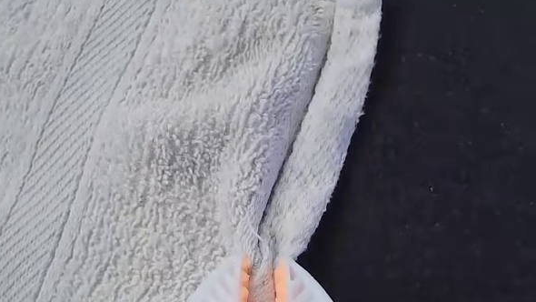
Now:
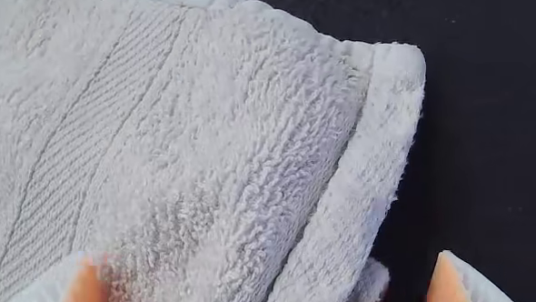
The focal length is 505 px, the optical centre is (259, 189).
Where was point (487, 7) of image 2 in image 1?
out of view
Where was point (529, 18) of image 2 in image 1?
out of view
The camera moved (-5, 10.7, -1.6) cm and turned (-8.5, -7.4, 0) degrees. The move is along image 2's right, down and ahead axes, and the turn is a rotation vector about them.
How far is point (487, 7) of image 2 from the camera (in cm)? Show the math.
Match in image 1: out of view, so can't triangulate
Depth: about 12.6 cm
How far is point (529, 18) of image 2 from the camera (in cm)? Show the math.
Match in image 1: out of view, so can't triangulate
Depth: about 12.3 cm
